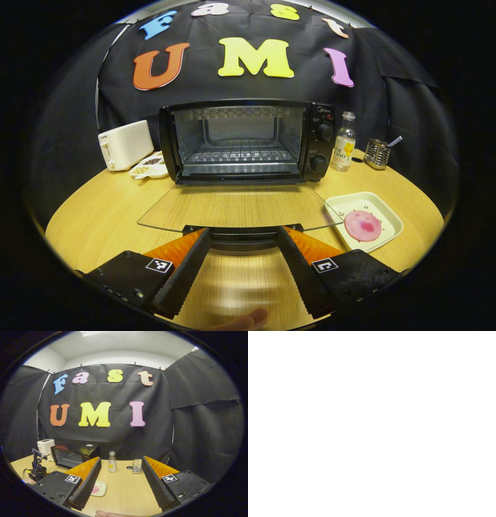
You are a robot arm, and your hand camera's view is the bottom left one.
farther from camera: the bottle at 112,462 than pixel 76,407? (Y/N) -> N.
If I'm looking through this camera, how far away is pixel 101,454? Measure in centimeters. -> 81.1 centimeters.
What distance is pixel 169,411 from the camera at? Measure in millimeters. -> 872 millimeters.
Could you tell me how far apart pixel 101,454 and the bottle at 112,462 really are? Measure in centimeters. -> 35.1 centimeters.
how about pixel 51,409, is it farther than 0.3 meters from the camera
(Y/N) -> Y.
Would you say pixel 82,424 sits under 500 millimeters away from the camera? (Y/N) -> N.
